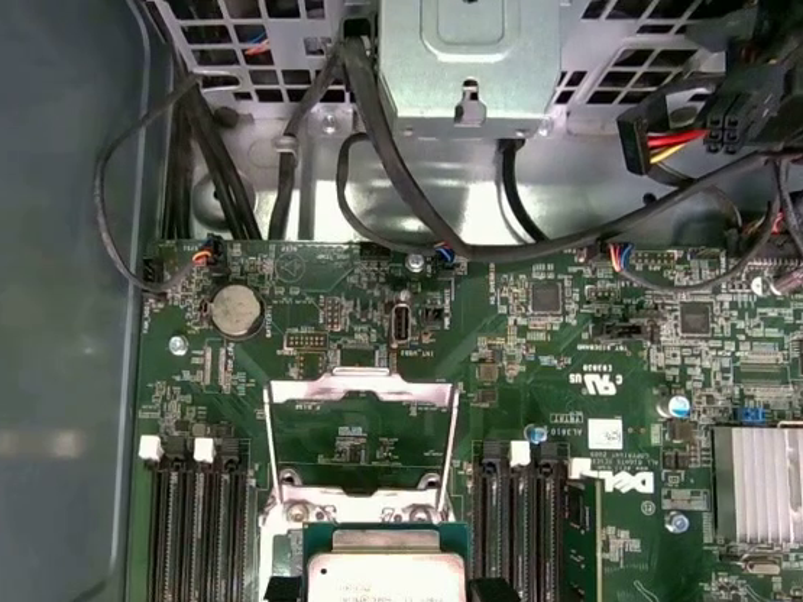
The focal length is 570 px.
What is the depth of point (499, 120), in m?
0.153
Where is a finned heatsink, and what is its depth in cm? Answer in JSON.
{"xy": [760, 485], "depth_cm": 20.7}
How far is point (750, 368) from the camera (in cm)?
22.0
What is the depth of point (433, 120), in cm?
15.4
